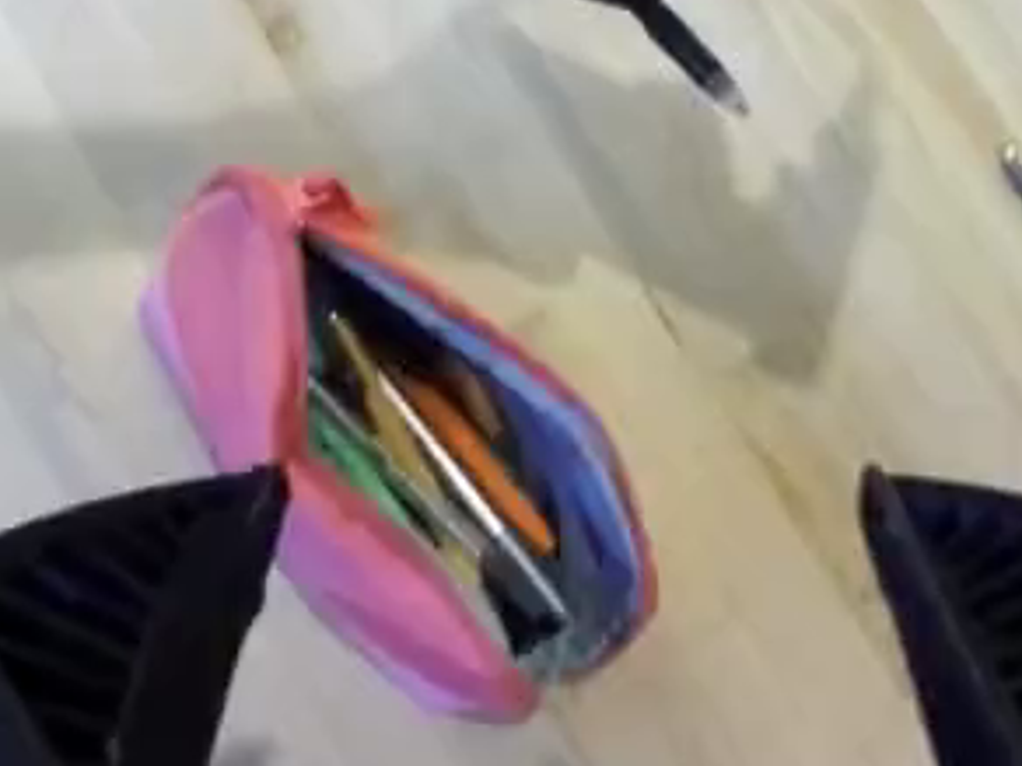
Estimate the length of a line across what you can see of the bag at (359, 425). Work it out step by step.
Real size ≈ 21.6 cm
Endpoints: (168, 253), (610, 651)
Size in the image = sqrt((610 - 168)^2 + (651 - 253)^2) = 595 px
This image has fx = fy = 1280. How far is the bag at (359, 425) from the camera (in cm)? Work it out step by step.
Distance from the camera = focal length * real size / size in the image = 1280 * 21.6 / 595 = 46.5 cm
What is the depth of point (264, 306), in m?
0.42
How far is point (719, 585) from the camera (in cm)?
53.0
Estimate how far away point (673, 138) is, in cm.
58.8
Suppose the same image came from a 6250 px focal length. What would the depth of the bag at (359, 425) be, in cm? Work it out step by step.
Distance from the camera = focal length * real size / size in the image = 6250 * 21.6 / 595 = 226.9 cm
